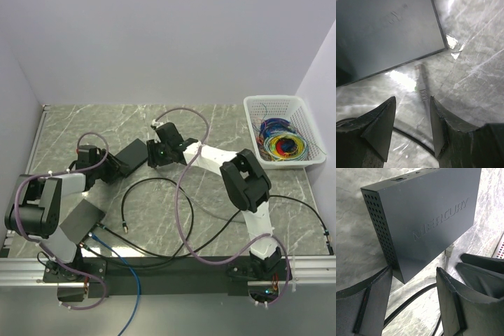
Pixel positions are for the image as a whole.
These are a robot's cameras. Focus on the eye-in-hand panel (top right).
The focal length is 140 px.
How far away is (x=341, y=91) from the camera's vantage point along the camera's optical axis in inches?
8.61

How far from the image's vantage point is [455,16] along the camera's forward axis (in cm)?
14.8

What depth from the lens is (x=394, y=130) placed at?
0.651ft

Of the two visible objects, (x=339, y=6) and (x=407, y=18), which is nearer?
(x=407, y=18)

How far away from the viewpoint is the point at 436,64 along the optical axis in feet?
0.538

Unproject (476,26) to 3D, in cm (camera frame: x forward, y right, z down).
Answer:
(14.4, 5.9, -6.1)

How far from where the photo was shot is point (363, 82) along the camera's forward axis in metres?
0.202

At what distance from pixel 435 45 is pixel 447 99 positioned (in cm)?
6.8

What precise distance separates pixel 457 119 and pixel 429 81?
88mm

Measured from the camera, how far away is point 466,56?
153mm

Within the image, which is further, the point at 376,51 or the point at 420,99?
the point at 420,99

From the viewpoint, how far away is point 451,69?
0.524ft

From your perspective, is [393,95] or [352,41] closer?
[352,41]

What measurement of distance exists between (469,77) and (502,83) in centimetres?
3.4

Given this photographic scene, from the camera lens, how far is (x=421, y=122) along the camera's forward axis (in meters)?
0.185

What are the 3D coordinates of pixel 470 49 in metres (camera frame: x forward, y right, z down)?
(0.150, 0.055, -0.037)

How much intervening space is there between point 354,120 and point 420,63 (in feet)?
0.350

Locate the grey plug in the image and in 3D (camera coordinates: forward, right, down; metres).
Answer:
[422,88], at (0.175, 0.004, 0.005)
